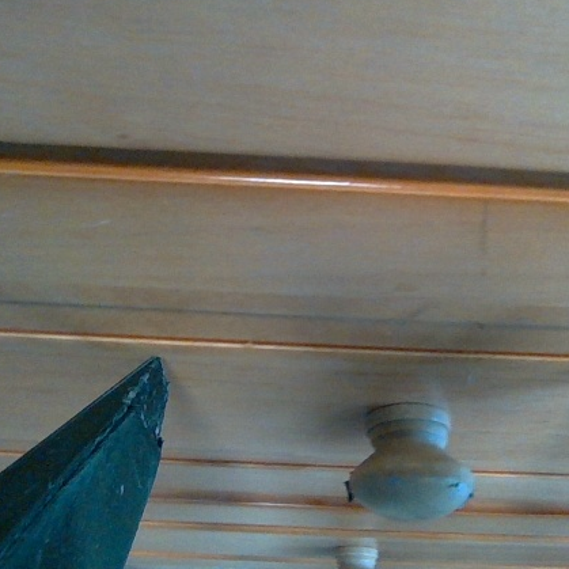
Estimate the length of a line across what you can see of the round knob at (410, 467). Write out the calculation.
True size ≈ 2.4 cm
Endpoints: (410, 402), (410, 520)
Size in pixels = 520 − 402 = 118 px
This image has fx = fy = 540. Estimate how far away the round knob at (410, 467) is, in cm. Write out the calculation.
Distance from the camera = focal length × true size ÷ size in pixels = 540 × 2.4 ÷ 118 = 11.0 cm
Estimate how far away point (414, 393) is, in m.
0.112
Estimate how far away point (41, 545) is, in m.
0.065
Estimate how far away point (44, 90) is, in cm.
6.1
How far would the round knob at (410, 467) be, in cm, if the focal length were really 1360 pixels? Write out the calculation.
Distance from the camera = focal length × true size ÷ size in pixels = 1360 × 2.4 ÷ 118 = 27.7 cm
